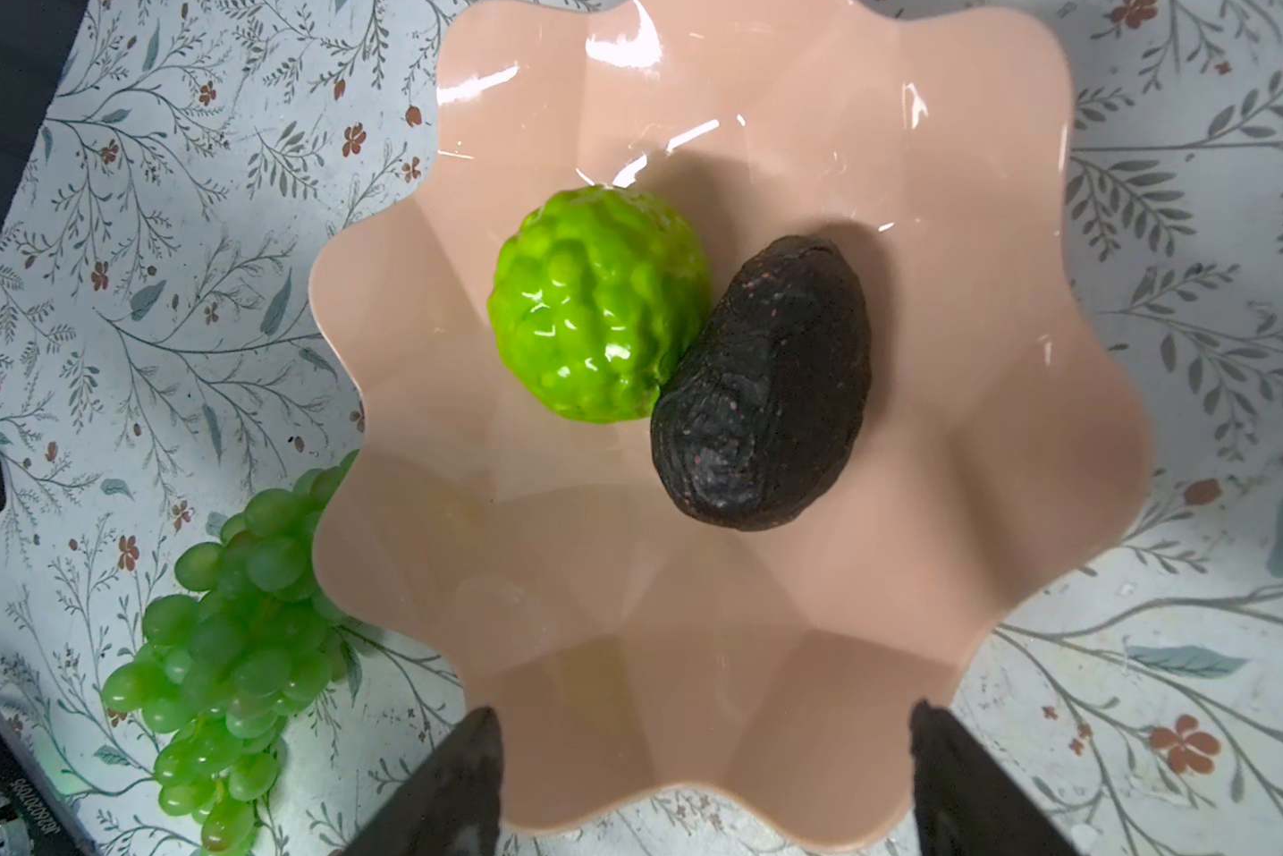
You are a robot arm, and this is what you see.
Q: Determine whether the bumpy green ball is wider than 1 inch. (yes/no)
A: Yes.
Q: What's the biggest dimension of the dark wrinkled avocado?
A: 3.1 inches.
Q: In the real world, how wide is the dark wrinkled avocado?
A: 2.1 inches.
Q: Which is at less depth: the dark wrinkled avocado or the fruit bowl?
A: The dark wrinkled avocado.
